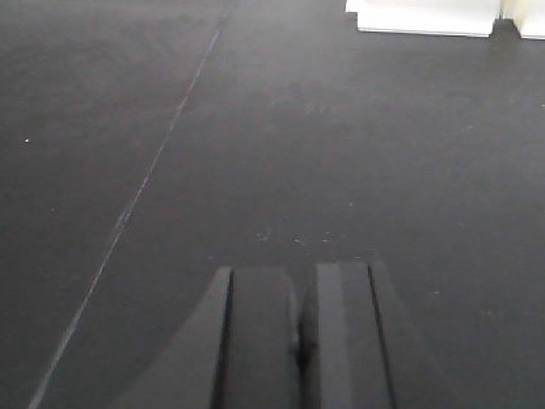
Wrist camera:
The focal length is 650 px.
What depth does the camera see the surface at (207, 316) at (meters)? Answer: approx. 0.100 m
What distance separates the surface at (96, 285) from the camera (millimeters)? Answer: approx. 343 mm
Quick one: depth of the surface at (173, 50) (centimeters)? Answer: approx. 58.1 cm
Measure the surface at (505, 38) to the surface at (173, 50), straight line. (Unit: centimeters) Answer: approx. 31.6 cm
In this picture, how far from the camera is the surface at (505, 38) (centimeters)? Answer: approx. 60.8 cm
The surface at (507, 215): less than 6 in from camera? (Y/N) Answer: N
